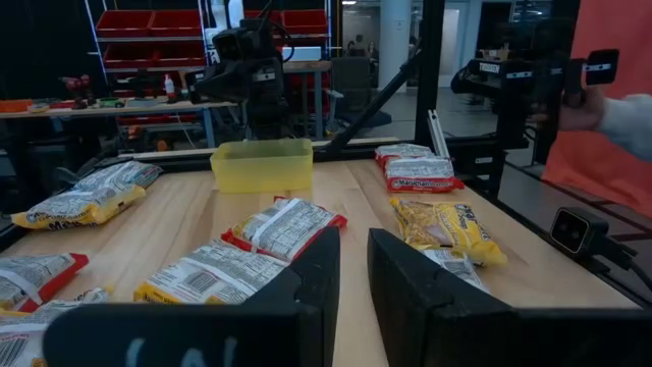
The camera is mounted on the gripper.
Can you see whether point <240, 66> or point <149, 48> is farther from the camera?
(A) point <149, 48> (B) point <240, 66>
(A) point <149, 48>
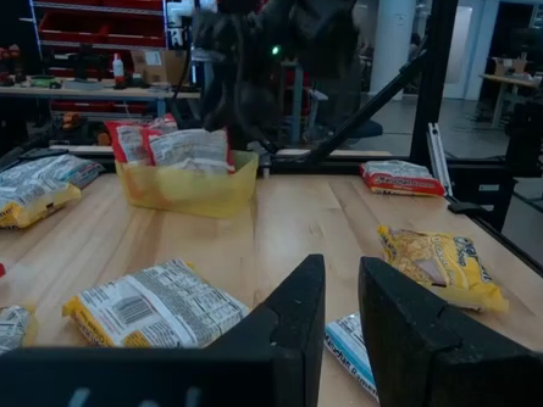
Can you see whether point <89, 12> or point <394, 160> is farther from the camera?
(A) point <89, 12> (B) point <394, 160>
(A) point <89, 12>
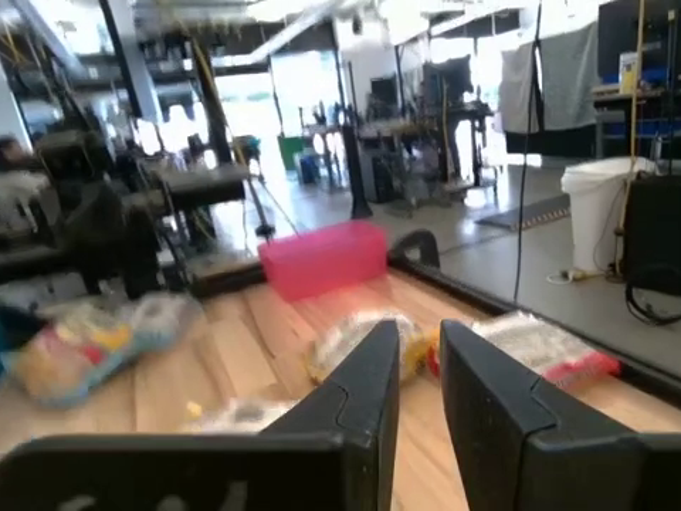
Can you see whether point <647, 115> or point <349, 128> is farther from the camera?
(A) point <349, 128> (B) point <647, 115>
(A) point <349, 128>
